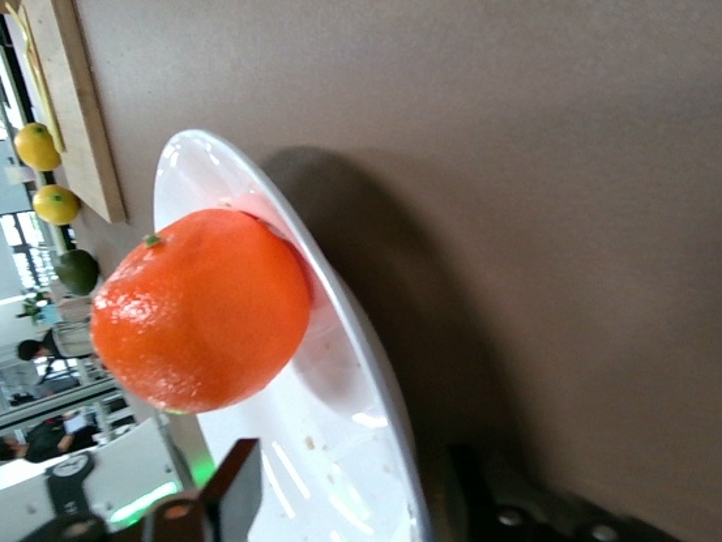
[INFO] the orange located at x=199, y=319 grasp width: 6.2 centimetres
[INFO] closer to viewer the orange located at x=199, y=319 vs the white plate: the orange
